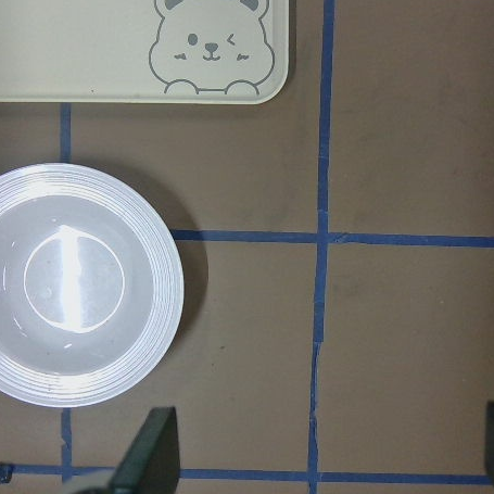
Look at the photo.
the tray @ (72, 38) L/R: Left.
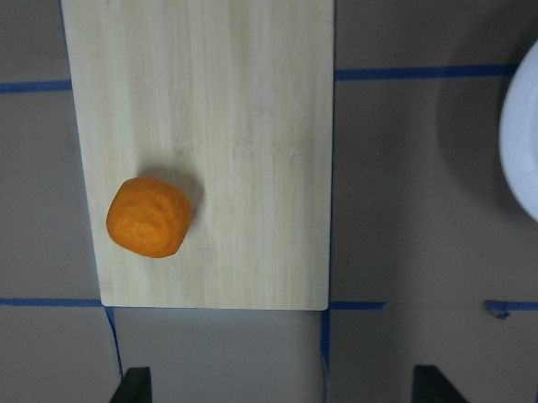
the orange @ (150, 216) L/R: Left.
